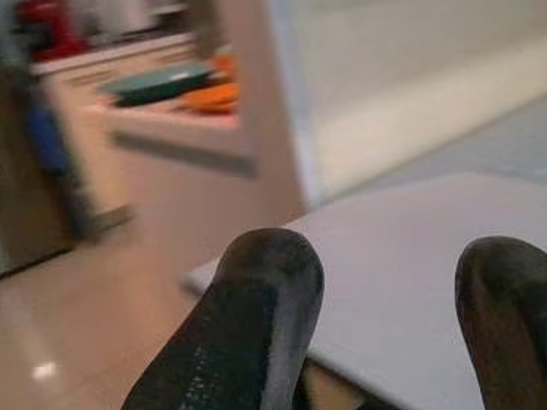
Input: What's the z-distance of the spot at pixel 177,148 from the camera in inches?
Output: Around 33 inches.
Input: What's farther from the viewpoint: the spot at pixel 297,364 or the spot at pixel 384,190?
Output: The spot at pixel 384,190 is the farther one.
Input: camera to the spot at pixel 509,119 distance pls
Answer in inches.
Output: Roughly 29 inches from the viewpoint.
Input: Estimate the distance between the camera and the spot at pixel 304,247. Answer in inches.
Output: About 4 inches.
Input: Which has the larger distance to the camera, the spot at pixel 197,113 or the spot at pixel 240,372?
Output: The spot at pixel 197,113 is deeper.
